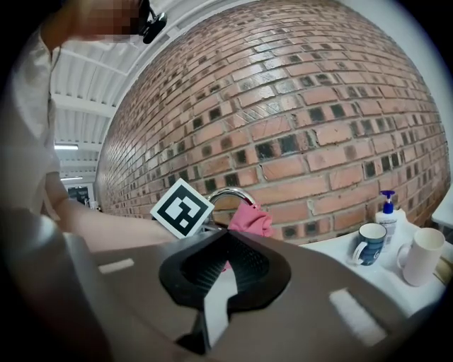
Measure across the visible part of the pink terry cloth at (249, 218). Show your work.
True size ~ 7.6 cm
Edges: (233, 215), (271, 222)
Size in the image = sqrt((271 - 233)**2 + (222 - 215)**2) = 39 px
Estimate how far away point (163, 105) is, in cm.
45.8
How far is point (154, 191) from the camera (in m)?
0.504
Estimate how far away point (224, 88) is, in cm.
32.0
